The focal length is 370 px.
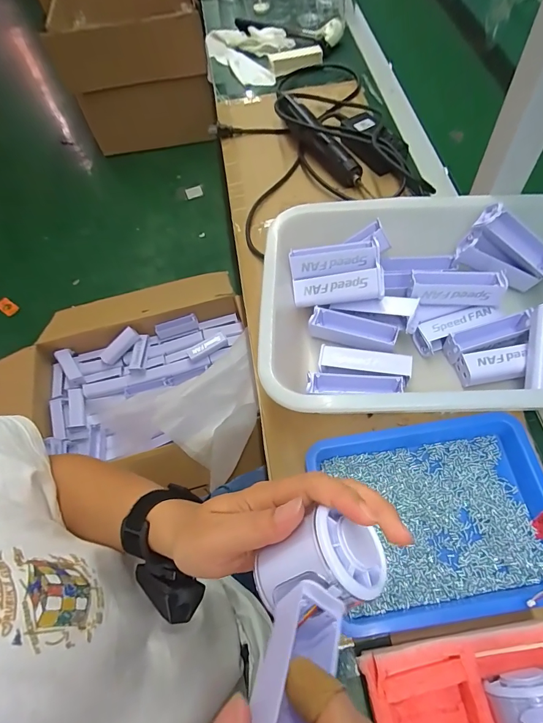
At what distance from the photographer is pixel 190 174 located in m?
2.00

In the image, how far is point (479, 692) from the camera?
0.22m

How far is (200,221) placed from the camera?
1.76 meters

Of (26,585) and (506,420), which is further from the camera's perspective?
(506,420)

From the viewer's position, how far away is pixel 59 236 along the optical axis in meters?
1.88

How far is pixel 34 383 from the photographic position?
979mm

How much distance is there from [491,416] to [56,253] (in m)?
1.93

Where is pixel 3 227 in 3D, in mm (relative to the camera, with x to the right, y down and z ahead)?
(-1168, -560, 1923)

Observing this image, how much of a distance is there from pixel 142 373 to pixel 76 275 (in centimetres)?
101.7

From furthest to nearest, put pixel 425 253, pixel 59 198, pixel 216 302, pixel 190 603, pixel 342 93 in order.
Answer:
pixel 59 198 → pixel 216 302 → pixel 342 93 → pixel 425 253 → pixel 190 603

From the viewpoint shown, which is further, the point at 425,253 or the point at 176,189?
the point at 176,189

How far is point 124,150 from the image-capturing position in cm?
211.2

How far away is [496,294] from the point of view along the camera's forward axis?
402 millimetres

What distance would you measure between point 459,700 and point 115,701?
0.25m

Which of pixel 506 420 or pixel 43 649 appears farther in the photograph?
pixel 506 420

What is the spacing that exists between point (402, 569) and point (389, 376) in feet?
0.63

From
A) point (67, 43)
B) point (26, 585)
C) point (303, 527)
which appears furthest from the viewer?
point (67, 43)

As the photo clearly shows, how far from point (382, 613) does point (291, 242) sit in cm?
39.6

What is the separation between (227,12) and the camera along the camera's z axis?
1.02 m

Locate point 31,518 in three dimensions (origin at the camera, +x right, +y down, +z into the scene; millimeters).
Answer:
(-180, 123, 290)

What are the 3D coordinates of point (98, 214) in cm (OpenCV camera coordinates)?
(-78.1, -64.7, 196.9)

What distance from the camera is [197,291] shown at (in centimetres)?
103.9

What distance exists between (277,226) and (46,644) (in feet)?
1.38
